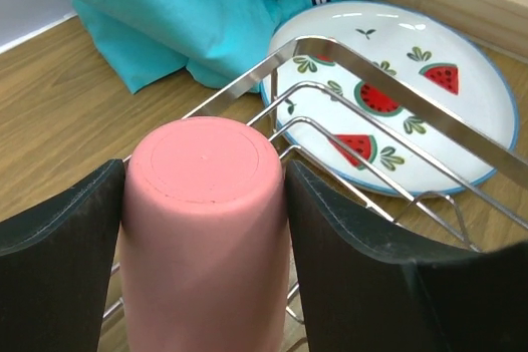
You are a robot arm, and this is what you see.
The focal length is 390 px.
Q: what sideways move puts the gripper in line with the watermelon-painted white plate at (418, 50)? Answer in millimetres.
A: 187 millimetres to the right
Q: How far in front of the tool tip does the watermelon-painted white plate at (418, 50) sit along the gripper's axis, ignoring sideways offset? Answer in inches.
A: 7.9 inches
